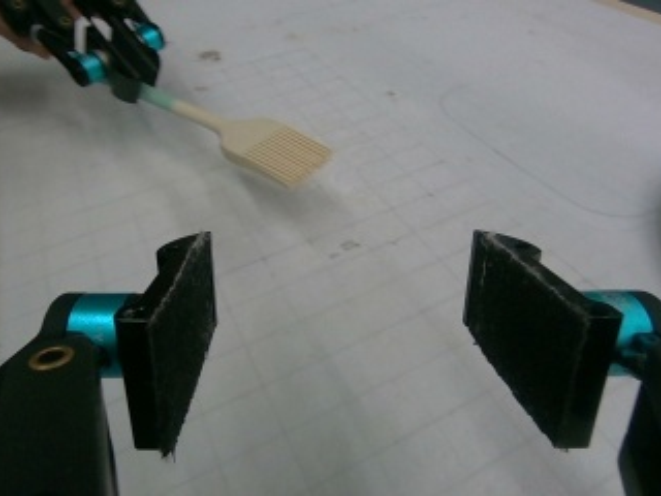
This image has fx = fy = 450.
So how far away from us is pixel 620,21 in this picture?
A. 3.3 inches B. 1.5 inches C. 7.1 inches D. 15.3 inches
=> D
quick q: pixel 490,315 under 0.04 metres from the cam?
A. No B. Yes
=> A
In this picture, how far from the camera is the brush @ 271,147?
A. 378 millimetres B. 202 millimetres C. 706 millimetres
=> B
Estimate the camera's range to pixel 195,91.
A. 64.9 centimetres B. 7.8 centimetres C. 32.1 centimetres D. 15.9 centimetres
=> C
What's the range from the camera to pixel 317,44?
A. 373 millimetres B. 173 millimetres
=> A
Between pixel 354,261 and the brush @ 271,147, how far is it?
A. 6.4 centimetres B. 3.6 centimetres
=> A
